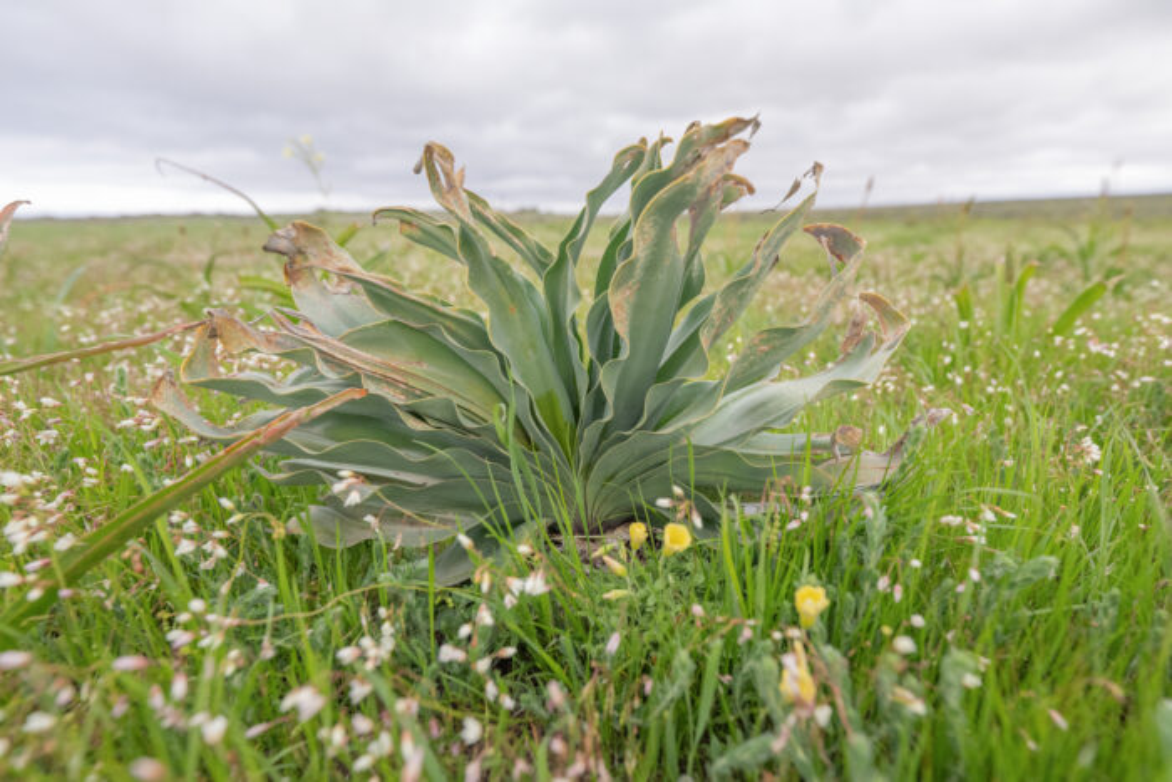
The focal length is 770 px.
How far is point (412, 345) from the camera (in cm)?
53.0
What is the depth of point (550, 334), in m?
0.564
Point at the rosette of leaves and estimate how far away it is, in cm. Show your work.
Pixel: (550, 365)
Edge pixels: (161, 406), (904, 318)
Size in the image = sqrt((904 - 161)^2 + (406 - 318)^2) = 748 px
True size ≈ 52.0 cm
Depth = focal length * true size / size in the image = 770 * 52.0 / 748 = 53.5 cm
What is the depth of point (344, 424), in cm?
55.5
